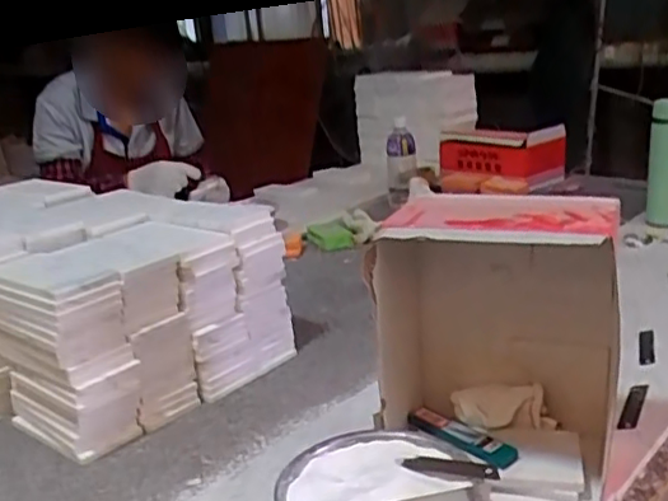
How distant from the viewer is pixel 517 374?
0.705m

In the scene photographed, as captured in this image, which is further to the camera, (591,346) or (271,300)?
(271,300)

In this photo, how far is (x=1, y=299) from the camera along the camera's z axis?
78.1cm

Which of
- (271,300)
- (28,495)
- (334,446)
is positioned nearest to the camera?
(334,446)

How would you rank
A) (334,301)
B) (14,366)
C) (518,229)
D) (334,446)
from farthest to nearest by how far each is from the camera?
(334,301), (14,366), (334,446), (518,229)

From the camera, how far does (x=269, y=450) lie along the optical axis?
74.3 cm

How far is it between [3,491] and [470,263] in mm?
511

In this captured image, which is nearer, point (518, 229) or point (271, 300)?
point (518, 229)

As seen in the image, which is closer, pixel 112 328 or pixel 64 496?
pixel 64 496

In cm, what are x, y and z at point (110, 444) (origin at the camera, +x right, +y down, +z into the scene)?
(-24.2, 21.0, 78.5)

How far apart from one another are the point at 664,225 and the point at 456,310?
2.911 ft

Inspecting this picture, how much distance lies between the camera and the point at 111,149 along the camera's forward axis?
1862 mm

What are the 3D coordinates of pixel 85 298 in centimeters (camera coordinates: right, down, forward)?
(-25.2, 4.9, 73.8)

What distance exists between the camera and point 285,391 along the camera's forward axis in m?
0.886

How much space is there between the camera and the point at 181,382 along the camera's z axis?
33.09 inches

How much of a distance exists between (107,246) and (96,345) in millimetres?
184

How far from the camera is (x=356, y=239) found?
4.699ft

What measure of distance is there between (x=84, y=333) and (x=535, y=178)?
129.8 centimetres

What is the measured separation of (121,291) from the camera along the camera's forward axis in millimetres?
769

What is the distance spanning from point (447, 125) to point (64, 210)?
1.227 m

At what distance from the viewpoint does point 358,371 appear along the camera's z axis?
0.945 meters

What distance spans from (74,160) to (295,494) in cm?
146.8

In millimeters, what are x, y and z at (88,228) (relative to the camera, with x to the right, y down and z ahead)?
(-318, -29, 940)
